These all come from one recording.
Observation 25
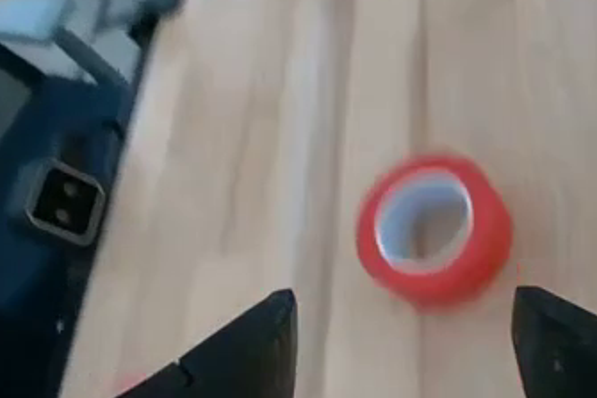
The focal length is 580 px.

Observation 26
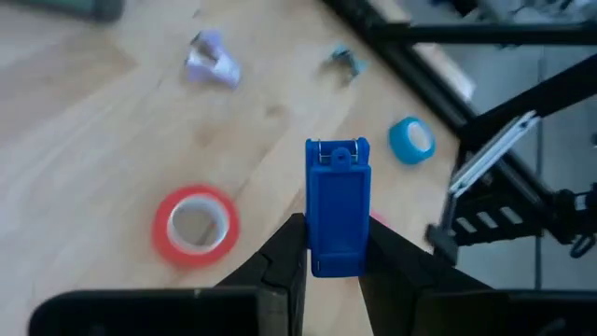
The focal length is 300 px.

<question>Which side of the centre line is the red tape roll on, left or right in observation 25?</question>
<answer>Right.</answer>
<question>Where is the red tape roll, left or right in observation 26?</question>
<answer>Left.</answer>
